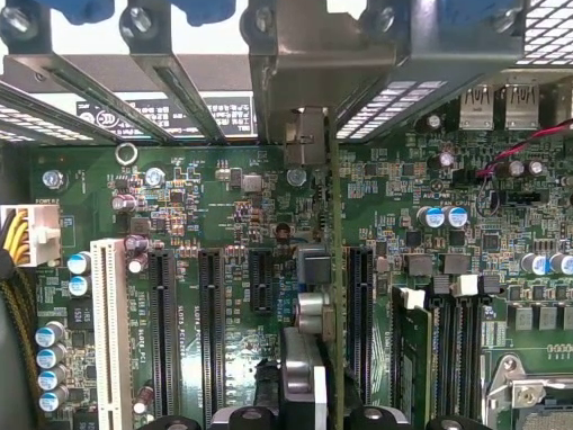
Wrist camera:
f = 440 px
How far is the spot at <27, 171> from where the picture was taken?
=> Roughly 181 millimeters from the viewpoint.
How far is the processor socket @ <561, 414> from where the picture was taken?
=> Roughly 190 millimeters from the viewpoint.
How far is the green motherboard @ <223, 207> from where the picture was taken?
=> Roughly 185 millimeters from the viewpoint.
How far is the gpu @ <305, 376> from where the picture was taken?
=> Roughly 116 millimeters from the viewpoint.
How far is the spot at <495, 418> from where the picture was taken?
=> Roughly 190 millimeters from the viewpoint.
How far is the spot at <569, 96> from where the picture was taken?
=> Roughly 163 millimeters from the viewpoint.
